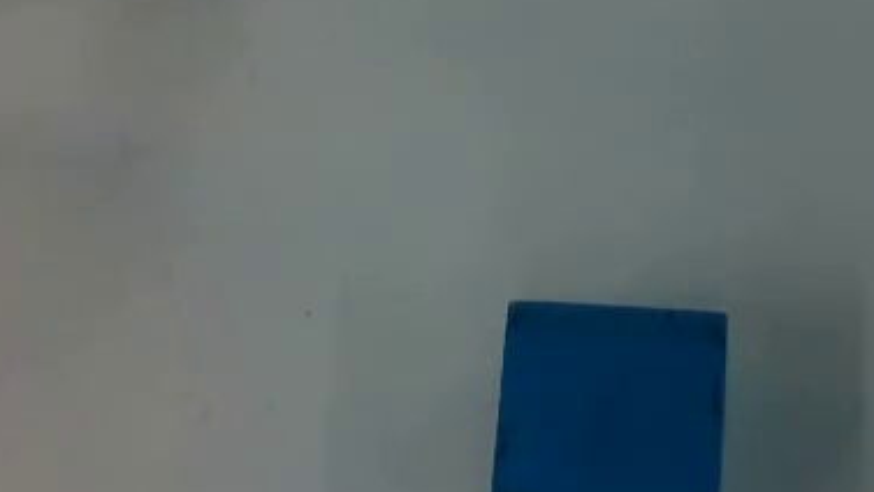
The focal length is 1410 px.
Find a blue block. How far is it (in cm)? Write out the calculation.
Pixel: (610, 425)
Endpoints: (498, 417), (725, 433)
Size in the image = √((725 - 498)² + (433 - 417)²) = 228 px
Real size ≈ 5.0 cm
Distance from the camera = focal length · real size / size in the image = 1410 · 5.0 / 228 = 30.9 cm
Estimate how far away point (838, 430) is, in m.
0.359
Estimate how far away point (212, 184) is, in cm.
38.4
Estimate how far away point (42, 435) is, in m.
0.369
